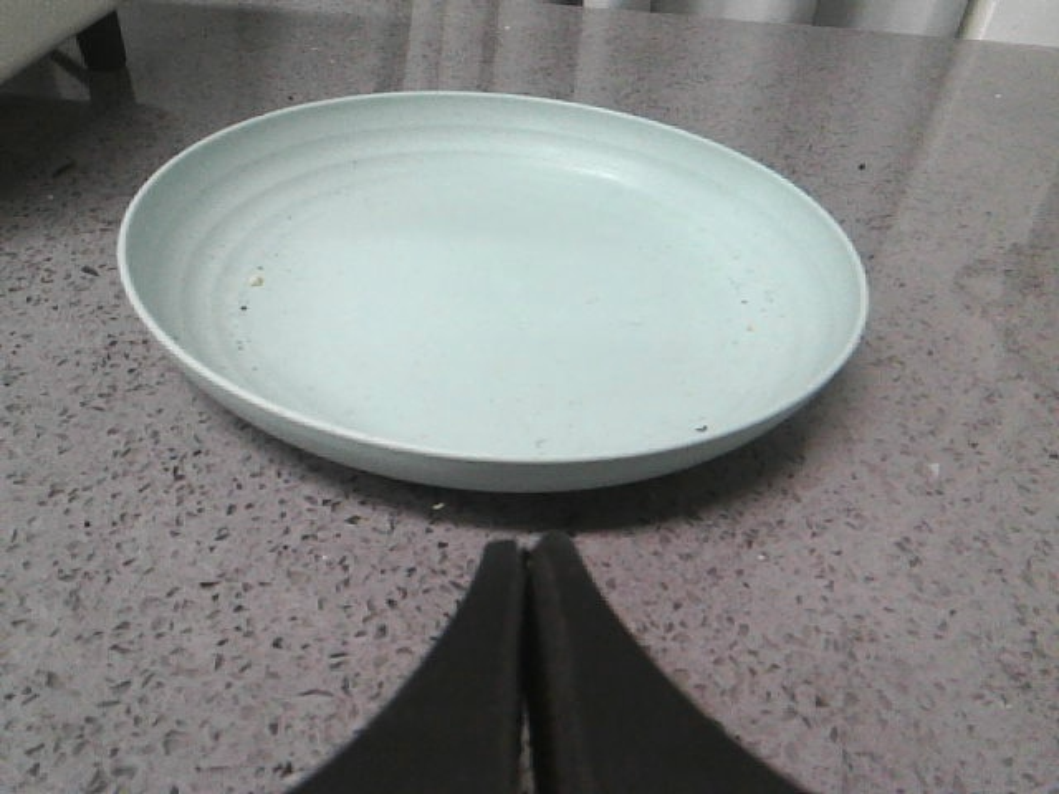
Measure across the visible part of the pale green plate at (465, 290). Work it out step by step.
Physical size ≈ 18.0 cm
Edge pixels: (119, 245), (857, 337)
Apparent size = √((857 - 119)² + (337 - 245)²) = 744 px
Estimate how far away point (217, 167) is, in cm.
25.4
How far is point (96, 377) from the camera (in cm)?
20.4
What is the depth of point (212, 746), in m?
0.134
